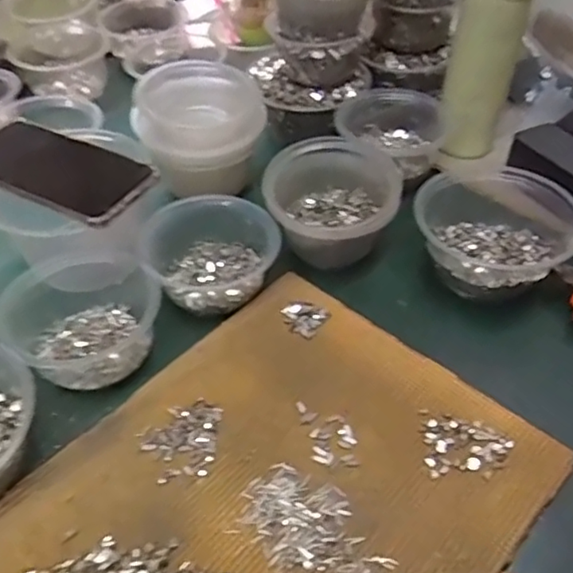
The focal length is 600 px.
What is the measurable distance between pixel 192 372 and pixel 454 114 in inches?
14.96

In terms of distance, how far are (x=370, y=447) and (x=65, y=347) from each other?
24.4 cm

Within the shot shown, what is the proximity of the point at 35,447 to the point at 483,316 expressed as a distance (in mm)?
374

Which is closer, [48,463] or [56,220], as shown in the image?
[48,463]

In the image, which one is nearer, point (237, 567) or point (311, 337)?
point (237, 567)

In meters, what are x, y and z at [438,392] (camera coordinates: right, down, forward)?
(0.112, 0.079, 0.435)

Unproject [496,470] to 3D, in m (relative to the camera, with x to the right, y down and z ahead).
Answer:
(0.139, 0.122, 0.386)

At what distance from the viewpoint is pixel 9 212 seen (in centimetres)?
47.4

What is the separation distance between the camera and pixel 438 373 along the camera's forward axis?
1.460 feet

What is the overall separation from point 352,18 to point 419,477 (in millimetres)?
453

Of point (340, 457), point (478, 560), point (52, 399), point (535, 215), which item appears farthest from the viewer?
point (535, 215)

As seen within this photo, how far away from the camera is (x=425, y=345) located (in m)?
0.515

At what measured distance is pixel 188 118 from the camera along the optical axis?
617 millimetres

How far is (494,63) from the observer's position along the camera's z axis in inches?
23.09

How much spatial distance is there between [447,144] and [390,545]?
42.8cm

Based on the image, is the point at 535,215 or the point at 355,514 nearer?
the point at 355,514

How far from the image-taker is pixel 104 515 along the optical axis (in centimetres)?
38.0

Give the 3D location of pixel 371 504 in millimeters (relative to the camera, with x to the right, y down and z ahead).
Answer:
(55, 140, 377)

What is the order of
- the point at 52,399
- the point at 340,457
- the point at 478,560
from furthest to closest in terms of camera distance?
the point at 52,399, the point at 340,457, the point at 478,560

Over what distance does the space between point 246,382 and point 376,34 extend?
44.2 cm

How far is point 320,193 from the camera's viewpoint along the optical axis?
567 millimetres

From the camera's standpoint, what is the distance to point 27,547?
367 mm

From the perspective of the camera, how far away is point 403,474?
390 millimetres
